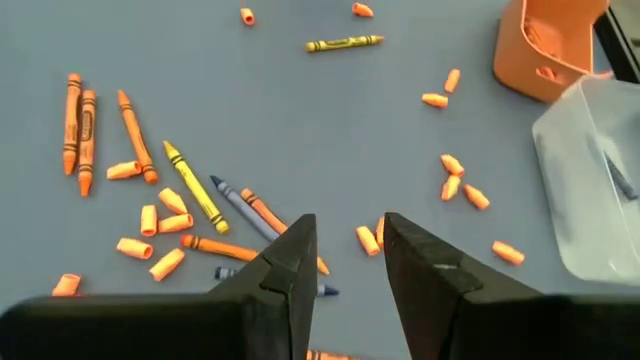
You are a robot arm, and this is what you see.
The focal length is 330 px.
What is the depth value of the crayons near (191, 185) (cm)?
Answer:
That's 25.3 cm.
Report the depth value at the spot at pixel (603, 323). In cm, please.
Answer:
The spot at pixel (603, 323) sits about 3.4 cm away.
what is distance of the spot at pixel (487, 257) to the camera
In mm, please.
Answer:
Its depth is about 283 mm.
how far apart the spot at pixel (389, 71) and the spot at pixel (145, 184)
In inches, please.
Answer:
approx 10.2 in
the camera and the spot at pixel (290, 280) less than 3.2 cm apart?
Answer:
No
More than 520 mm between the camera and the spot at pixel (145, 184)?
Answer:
No
